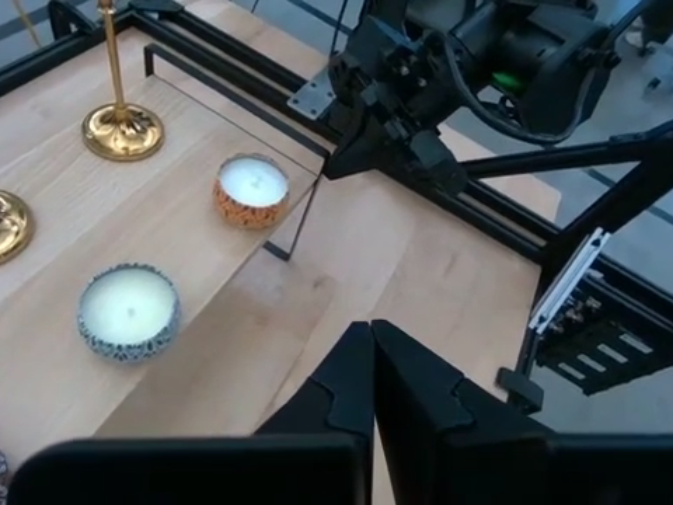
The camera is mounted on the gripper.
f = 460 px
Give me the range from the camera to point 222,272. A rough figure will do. Estimated at 35 cm.
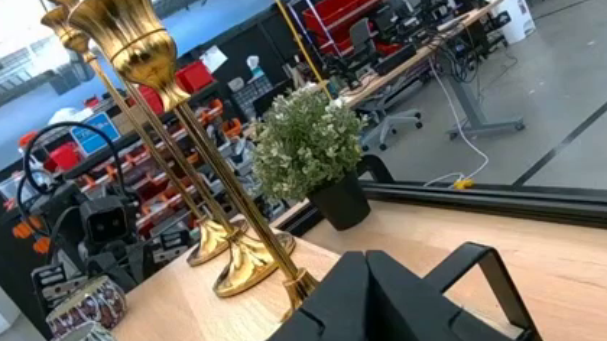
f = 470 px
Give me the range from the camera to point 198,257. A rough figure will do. Estimated at 42 cm.
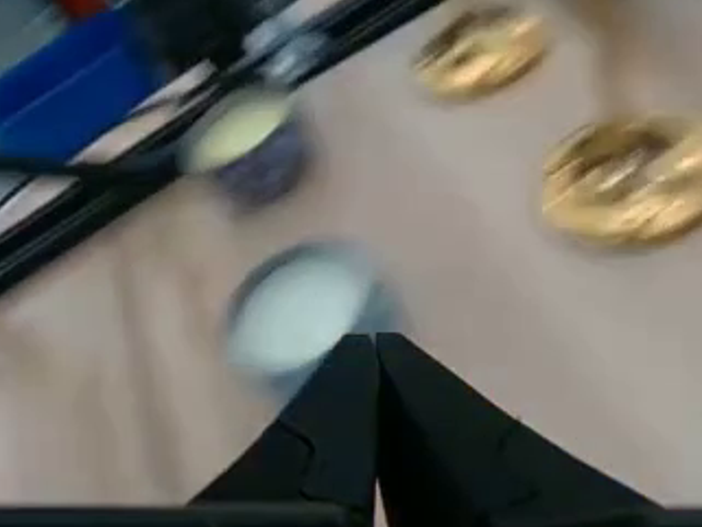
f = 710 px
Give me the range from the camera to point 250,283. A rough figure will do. Estimated at 28 cm.
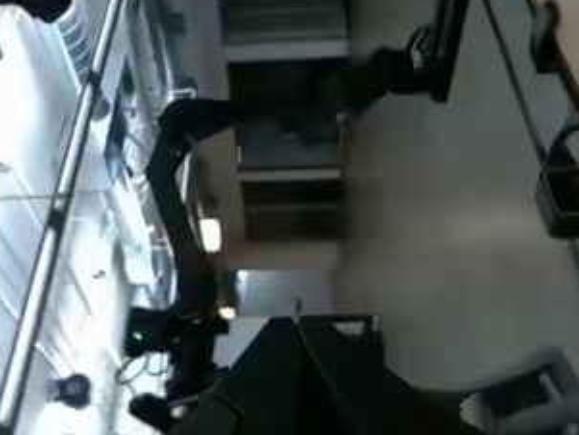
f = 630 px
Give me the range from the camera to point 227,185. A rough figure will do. Estimated at 538 cm.
